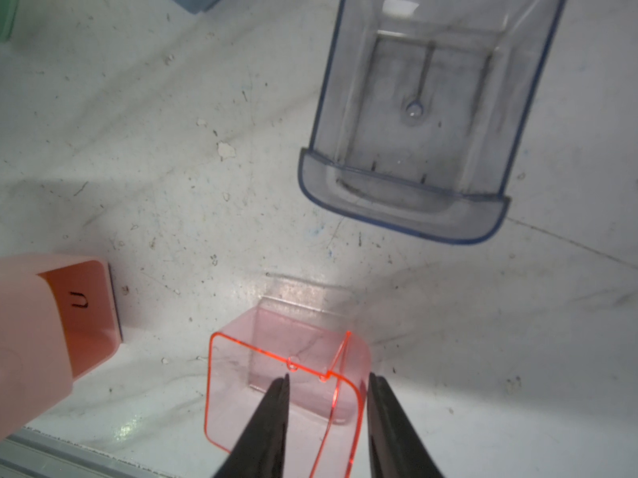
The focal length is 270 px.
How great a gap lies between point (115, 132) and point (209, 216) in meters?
0.061

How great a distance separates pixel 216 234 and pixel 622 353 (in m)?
0.163

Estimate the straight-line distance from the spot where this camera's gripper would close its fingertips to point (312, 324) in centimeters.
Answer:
3.1

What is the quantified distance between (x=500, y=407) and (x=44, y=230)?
246 millimetres

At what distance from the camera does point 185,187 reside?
0.416 ft

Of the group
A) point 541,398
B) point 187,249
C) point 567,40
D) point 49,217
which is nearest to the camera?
point 567,40

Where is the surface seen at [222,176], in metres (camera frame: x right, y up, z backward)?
(-0.042, 0.026, -0.120)

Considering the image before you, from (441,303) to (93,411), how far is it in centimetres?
22.5

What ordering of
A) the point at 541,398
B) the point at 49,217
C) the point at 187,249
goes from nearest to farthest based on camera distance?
the point at 541,398
the point at 187,249
the point at 49,217

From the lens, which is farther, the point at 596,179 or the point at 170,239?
the point at 170,239

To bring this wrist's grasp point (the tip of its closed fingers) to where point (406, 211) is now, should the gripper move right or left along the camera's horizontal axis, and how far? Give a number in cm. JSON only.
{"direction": "right", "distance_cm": 2.9}

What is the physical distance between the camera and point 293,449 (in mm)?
131

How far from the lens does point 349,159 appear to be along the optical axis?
10.1cm

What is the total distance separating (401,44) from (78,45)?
0.146 meters

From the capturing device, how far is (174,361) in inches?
5.93

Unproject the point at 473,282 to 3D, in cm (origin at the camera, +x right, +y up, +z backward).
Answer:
(5.9, -1.5, -9.9)

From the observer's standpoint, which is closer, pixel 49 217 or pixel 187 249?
pixel 187 249

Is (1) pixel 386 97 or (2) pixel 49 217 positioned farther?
(2) pixel 49 217

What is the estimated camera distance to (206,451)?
0.518ft

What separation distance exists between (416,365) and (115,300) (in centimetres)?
16.2

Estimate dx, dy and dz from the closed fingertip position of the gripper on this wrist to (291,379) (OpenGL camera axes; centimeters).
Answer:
(-1.7, -1.1, -3.2)

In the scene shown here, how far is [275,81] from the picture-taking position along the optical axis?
0.106 metres

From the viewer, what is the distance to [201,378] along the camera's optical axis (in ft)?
0.485

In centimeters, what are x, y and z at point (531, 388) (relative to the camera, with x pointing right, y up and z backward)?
(8.2, -5.4, -10.1)

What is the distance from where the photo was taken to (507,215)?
3.62 inches

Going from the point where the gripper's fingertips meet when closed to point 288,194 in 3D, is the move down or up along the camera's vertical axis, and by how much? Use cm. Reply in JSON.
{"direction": "up", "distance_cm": 6.8}

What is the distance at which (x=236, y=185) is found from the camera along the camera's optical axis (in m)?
0.119
